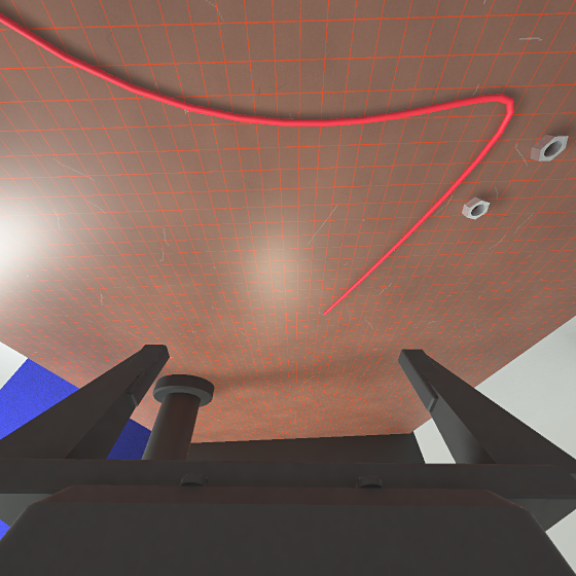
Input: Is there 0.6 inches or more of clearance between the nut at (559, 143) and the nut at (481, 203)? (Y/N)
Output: Y.
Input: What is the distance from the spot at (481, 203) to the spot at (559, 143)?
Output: 1.7 inches.
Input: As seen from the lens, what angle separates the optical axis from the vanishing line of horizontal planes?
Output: 46°.
